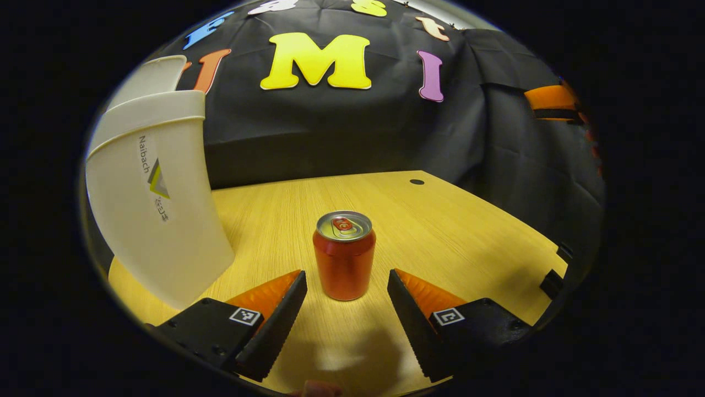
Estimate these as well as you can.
> Wider than 0.029 m? I mean the red pop can.
[1] No [2] Yes
2
> depth from camera for the red pop can
[1] 0.216 m [2] 0.148 m
2
